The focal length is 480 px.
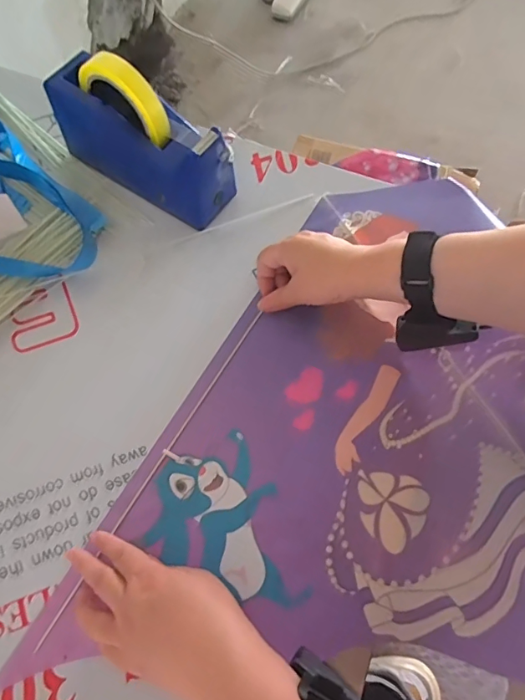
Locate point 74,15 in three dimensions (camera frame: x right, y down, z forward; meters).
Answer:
(-0.373, -0.662, 0.979)

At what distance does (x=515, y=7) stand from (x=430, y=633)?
5.245ft

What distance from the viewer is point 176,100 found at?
4.098 ft

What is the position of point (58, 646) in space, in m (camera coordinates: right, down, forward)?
(-0.164, 0.238, 0.376)

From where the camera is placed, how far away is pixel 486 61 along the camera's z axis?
1.275 meters

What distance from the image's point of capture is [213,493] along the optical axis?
430 millimetres

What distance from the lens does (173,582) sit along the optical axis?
333 millimetres

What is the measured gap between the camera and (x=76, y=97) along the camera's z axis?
50.1 centimetres

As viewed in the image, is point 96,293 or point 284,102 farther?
point 284,102

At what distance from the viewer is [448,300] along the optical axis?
0.397 m

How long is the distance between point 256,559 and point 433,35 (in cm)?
144.4

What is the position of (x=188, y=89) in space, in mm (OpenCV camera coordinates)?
(-190, -666, 1260)

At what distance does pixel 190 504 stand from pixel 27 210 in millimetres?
379

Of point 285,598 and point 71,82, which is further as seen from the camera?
point 71,82

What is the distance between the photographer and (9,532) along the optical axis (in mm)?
413

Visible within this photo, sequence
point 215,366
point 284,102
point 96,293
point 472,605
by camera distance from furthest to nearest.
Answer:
point 284,102, point 96,293, point 215,366, point 472,605

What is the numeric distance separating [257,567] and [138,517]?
11.3 cm

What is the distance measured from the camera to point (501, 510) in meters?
0.414

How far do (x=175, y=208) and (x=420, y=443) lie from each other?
0.357 meters

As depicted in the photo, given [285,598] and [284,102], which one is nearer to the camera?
[285,598]

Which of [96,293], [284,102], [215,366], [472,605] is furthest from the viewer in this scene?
[284,102]

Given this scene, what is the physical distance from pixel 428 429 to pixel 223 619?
25.1cm

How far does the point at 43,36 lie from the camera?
3.041 ft
